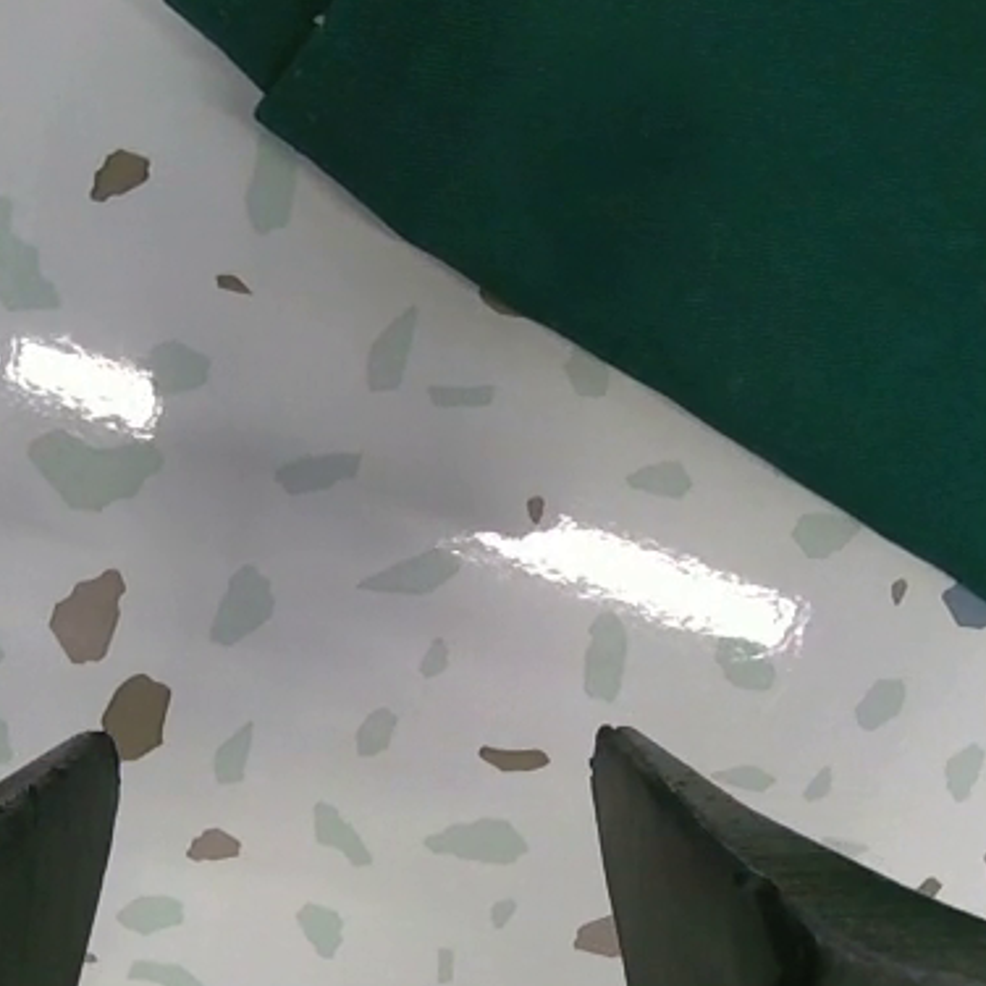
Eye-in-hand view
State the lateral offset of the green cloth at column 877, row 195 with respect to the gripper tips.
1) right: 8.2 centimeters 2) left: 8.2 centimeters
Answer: 1
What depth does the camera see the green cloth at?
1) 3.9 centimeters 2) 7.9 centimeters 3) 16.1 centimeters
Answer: 3
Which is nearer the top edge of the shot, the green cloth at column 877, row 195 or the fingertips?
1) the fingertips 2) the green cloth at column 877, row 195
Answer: 2
